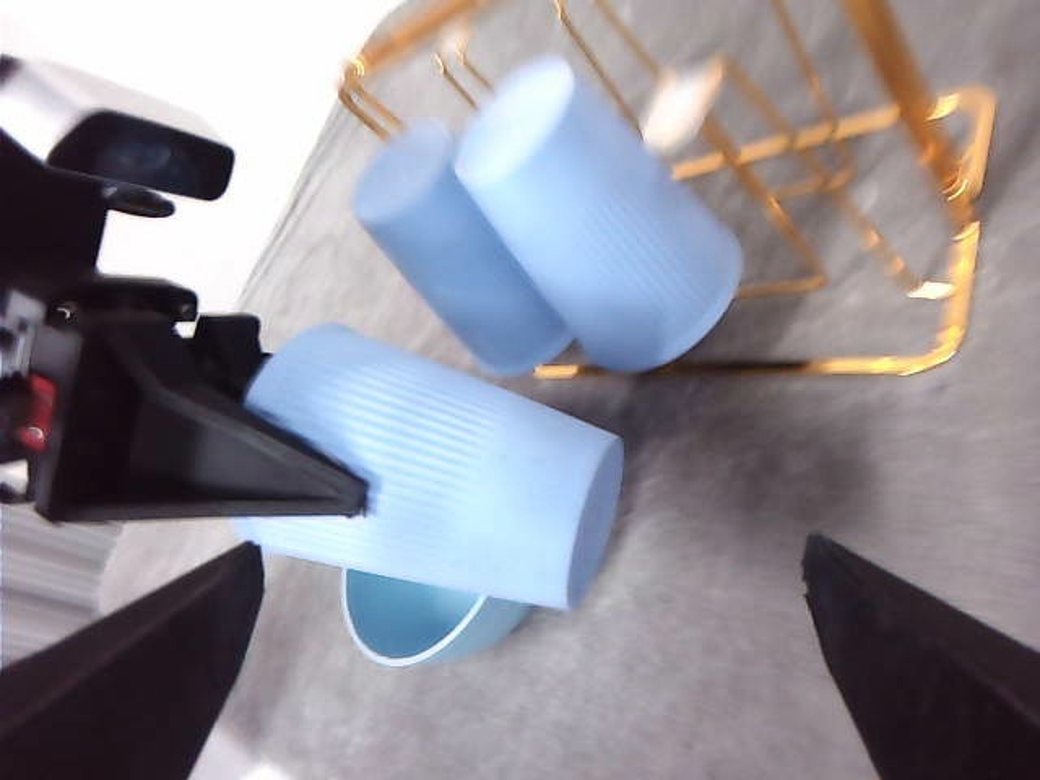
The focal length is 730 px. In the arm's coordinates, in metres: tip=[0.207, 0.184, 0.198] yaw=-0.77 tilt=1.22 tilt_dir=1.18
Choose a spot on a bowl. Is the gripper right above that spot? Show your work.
Bowl: at (407, 626)
Where the gripper would land: (949, 755)
Error right in the picture: about -0.217 m
Error up in the picture: about 0.085 m
Picture right, in the arm's axes = (cos(yaw), sin(yaw)) = (cos(-0.77), sin(-0.77)) = (0.718, -0.696)
Picture up, in the arm's axes = (-sin(yaw), cos(yaw)) = (0.696, 0.718)
Move = error right * picture right + error up * picture up = -0.217 * (0.718, -0.696) + 0.085 * (0.696, 0.718) = (-0.097, 0.212) m
Goal = tip + move = (0.207, 0.184) + (-0.097, 0.212) = (0.110, 0.396) m
Length of the move = sqrt((-0.097)^2 + 0.212^2) = 0.233 m
Lined up (within 0.02 m)? 0.233 >= 0.02, so no
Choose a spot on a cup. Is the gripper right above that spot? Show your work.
Cup: at (441, 470)
Where the gripper would land: (949, 755)
Error right in the picture: about -0.055 m
Error up in the picture: about 0.052 m
Picture right, in the arm's axes = (cos(yaw), sin(yaw)) = (cos(-0.77), sin(-0.77)) = (0.718, -0.696)
Picture up, in the arm's axes = (-sin(yaw), cos(yaw)) = (0.696, 0.718)
Move = error right * picture right + error up * picture up = -0.055 * (0.718, -0.696) + 0.052 * (0.696, 0.718) = (-0.003, 0.076) m
Goal = tip + move = (0.207, 0.184) + (-0.003, 0.076) = (0.204, 0.260) m
Length of the move = sqrt((-0.003)^2 + 0.076^2) = 0.076 m
Lined up (within 0.02 m)? 0.076 >= 0.02, so no
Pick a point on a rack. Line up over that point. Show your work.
Rack: at (961, 212)
Where the gripper would land: (949, 755)
Error right in the picture: about 0.073 m
Error up in the picture: about 0.176 m
Picture right, in the arm's axes = (cos(yaw), sin(yaw)) = (cos(-0.77), sin(-0.77)) = (0.718, -0.696)
Picture up, in the arm's axes = (-sin(yaw), cos(yaw)) = (0.696, 0.718)
Move = error right * picture right + error up * picture up = 0.073 * (0.718, -0.696) + 0.176 * (0.696, 0.718) = (0.175, 0.076) m
Goal = tip + move = (0.207, 0.184) + (0.175, 0.076) = (0.382, 0.260) m
Length of the move = sqrt(0.175^2 + 0.076^2) = 0.191 m
Lined up already (within 0.02 m)? 0.191 >= 0.02, so no
